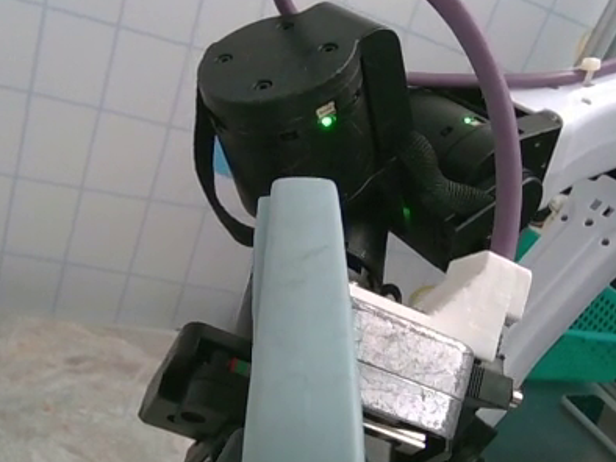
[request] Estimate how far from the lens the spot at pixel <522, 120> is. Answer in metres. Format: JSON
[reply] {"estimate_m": 0.291}
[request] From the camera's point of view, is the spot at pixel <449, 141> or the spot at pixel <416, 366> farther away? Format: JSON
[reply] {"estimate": "spot at pixel <449, 141>"}
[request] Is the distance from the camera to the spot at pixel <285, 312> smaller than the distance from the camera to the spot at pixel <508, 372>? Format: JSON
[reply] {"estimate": true}
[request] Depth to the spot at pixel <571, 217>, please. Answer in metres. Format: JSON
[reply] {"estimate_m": 0.450}
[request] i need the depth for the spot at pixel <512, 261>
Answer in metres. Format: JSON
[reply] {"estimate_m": 0.176}
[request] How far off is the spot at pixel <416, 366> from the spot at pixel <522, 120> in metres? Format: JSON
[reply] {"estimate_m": 0.186}
